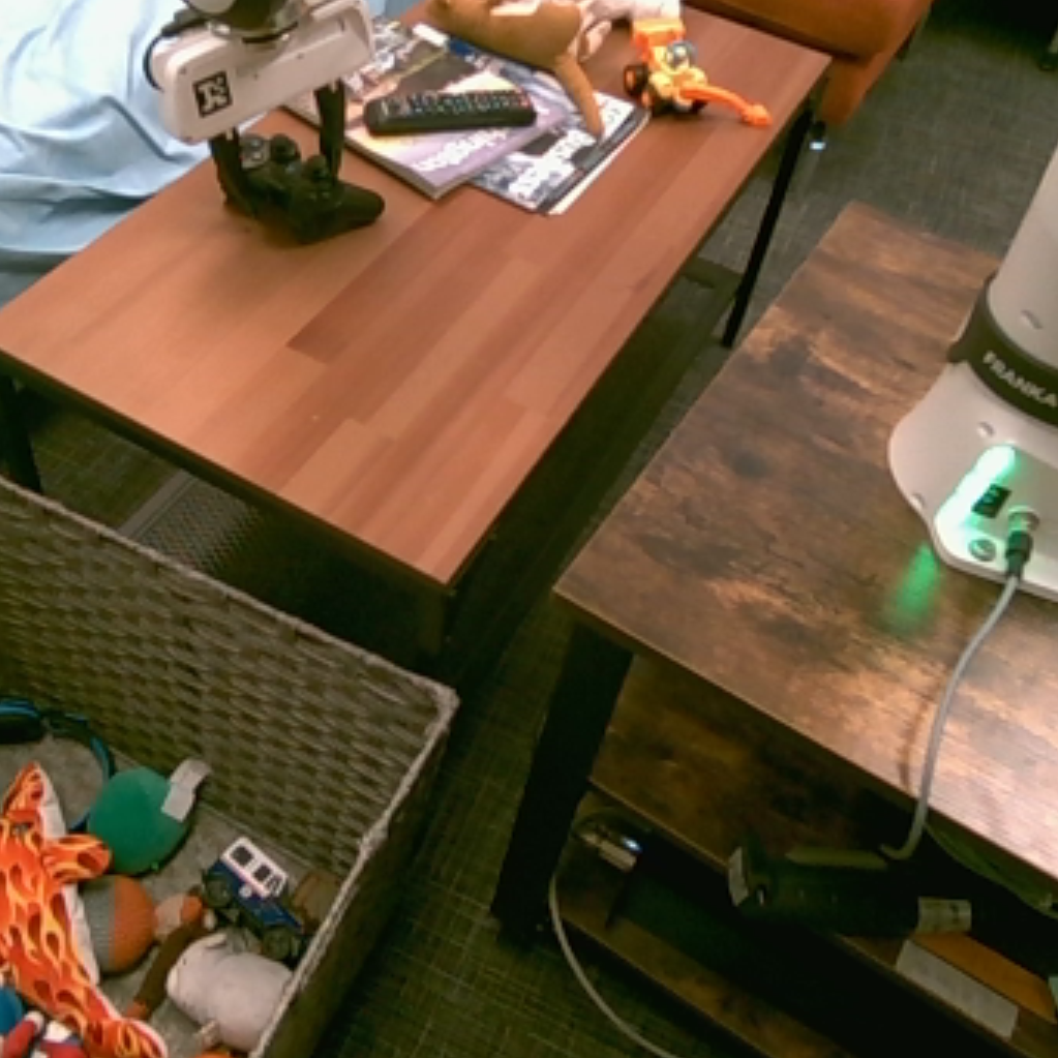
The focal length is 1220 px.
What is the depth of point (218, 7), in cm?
81.7
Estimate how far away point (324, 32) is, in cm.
102.1
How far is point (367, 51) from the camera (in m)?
1.05
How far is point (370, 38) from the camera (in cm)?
104.7
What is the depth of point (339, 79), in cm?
106.0
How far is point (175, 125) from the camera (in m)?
0.98
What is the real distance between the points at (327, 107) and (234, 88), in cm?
10.2
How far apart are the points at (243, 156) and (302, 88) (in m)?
0.08
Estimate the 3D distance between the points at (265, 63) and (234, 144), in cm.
7.2
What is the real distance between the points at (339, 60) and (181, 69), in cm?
15.0
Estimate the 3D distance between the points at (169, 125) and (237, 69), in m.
0.07
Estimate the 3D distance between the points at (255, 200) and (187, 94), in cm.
12.7
